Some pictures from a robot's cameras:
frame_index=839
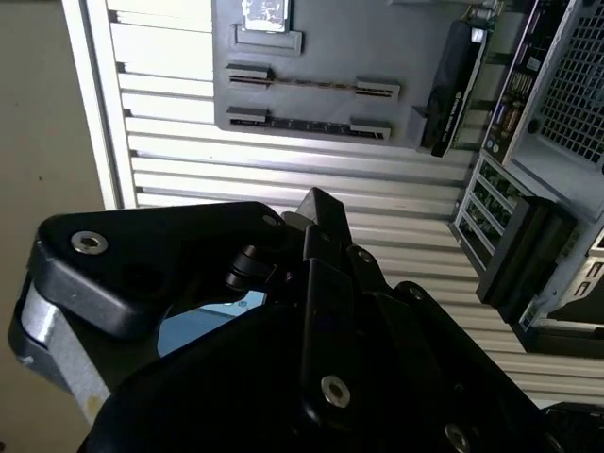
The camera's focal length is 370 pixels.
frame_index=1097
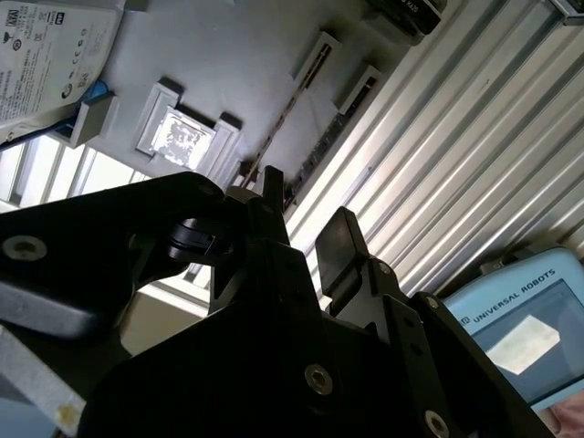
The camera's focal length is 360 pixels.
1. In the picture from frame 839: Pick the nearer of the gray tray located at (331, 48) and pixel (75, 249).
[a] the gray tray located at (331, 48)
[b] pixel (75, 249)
b
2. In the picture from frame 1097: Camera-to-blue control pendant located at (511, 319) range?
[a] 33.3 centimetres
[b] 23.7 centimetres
a
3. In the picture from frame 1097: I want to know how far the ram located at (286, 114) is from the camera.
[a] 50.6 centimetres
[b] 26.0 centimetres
b
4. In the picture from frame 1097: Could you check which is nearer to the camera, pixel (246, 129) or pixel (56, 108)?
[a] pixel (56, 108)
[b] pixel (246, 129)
a
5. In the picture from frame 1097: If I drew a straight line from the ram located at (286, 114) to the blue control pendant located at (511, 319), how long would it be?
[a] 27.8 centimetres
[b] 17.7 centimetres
a
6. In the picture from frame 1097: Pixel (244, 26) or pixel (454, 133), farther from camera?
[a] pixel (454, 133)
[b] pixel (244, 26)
a
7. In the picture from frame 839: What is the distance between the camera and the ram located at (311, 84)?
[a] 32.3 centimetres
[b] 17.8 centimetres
a
